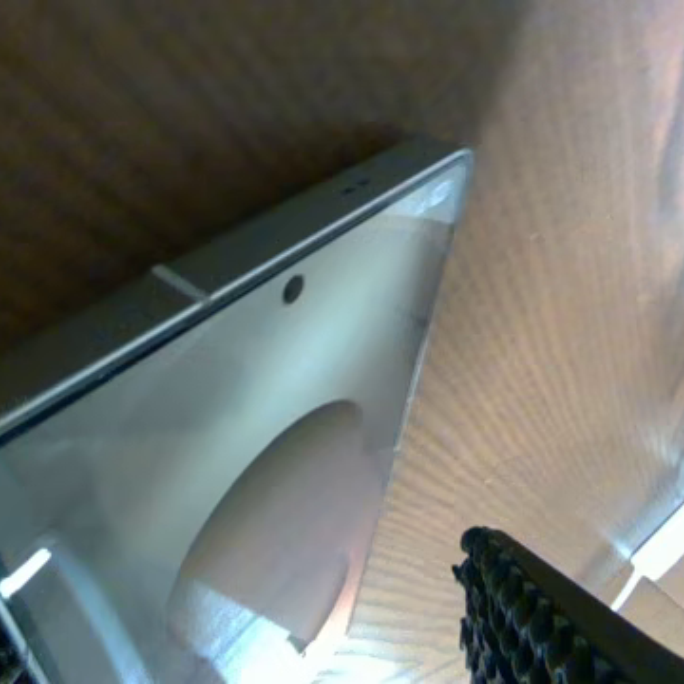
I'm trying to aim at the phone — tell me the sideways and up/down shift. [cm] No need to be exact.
1 cm left / 3 cm up.
